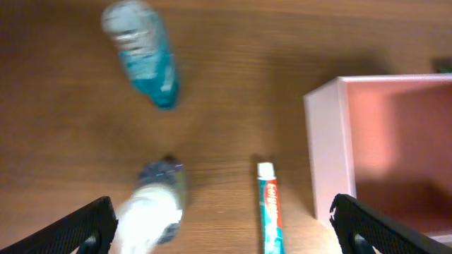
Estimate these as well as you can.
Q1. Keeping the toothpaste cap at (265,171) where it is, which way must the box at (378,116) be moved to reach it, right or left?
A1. left

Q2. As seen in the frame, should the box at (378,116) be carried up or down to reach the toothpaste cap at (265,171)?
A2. down

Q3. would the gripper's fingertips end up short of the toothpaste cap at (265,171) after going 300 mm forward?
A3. No.

